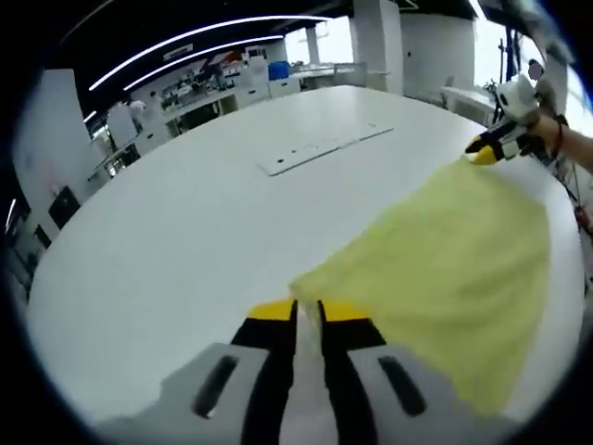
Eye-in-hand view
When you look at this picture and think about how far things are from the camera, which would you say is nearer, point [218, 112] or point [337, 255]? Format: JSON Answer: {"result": "point [337, 255]"}
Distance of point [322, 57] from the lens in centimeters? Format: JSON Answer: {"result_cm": 421.9}
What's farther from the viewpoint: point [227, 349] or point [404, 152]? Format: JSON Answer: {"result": "point [404, 152]"}
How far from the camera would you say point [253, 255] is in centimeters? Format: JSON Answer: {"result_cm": 18.4}
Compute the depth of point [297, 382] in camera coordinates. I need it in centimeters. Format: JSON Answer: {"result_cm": 10.1}
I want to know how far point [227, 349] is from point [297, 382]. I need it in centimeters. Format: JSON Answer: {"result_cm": 7.5}
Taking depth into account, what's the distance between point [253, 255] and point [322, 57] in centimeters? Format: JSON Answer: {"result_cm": 624.5}
